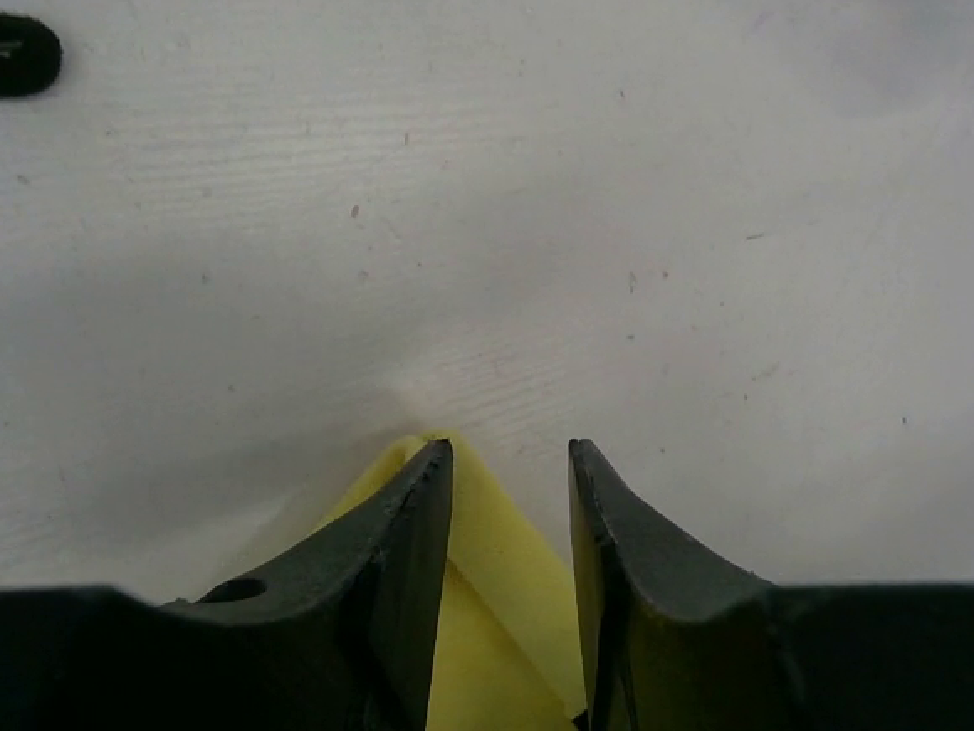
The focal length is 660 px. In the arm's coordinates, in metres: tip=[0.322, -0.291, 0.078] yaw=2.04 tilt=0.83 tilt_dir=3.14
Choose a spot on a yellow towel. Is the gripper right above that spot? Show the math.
Yellow towel: at (509, 659)
Going straight down, the gripper lands at: (424, 391)
Error right in the picture ≈ 0.024 m
Error up in the picture ≈ -0.092 m
Picture right, in the arm's axes = (cos(yaw), sin(yaw)) = (cos(2.04), sin(2.04)) = (-0.452, 0.892)
Picture up, in the arm's axes = (-sin(yaw), cos(yaw)) = (-0.892, -0.452)
Move = error right · picture right + error up · picture up = 0.024 · (-0.452, 0.892) + (-0.092) · (-0.892, -0.452) = (0.071, 0.063) m
Target = tip + move = (0.322, -0.291) + (0.071, 0.063) = (0.393, -0.228) m
Distance to move = √(0.071² + 0.063²) = 0.095 m
Lined up (within 0.02 m)? 0.095 ≥ 0.02, so no
